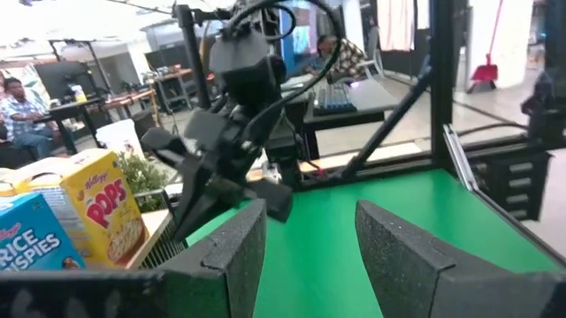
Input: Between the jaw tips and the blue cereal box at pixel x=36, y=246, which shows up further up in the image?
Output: In the image, the jaw tips appear further up.
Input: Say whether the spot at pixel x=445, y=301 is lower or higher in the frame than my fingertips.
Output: In the frame, the spot at pixel x=445, y=301 appears lower than the fingertips.
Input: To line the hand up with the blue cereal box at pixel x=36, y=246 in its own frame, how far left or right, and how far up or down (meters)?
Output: It's 0.209 meters left and 0.085 meters down in the gripper's frame.
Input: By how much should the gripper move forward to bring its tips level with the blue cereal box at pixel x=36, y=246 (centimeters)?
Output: Estimated 9.2 centimeters.
